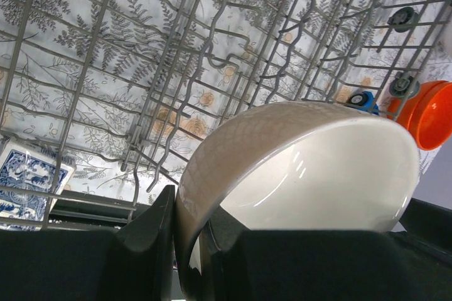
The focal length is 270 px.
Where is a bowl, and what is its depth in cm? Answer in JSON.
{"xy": [305, 165], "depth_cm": 16.1}
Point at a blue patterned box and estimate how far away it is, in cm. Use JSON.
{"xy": [26, 165], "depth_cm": 26.2}
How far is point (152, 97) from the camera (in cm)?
29.4
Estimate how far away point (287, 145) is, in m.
0.084
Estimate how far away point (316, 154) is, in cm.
15.4
